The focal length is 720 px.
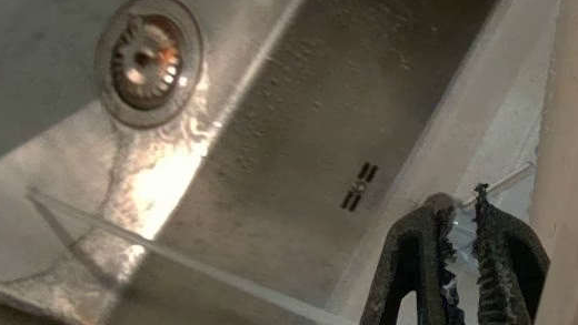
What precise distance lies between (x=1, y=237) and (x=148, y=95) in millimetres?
181

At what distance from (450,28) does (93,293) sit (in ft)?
1.470

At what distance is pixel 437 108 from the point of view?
0.706 m

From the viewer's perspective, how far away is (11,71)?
0.577 metres

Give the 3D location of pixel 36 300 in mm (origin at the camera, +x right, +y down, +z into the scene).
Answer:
(-228, 128, 677)

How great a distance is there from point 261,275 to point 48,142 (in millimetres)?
212

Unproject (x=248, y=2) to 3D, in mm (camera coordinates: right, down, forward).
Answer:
(-38, -158, 757)

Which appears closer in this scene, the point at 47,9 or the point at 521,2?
the point at 47,9

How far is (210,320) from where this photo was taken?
0.689 metres

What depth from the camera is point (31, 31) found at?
0.575 metres

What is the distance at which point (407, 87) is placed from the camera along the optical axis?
0.719 meters

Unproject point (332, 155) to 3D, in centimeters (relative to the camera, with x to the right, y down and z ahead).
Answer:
(4.3, -0.5, 70.4)

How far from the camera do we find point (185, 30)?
2.337ft

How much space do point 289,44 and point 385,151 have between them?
0.172 m

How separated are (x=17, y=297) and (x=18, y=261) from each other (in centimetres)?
4.0

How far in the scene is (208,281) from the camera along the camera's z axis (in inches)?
28.06

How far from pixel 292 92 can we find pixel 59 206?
25.2 centimetres

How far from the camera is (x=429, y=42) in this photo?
0.746 meters

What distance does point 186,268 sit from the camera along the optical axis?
72.7 centimetres
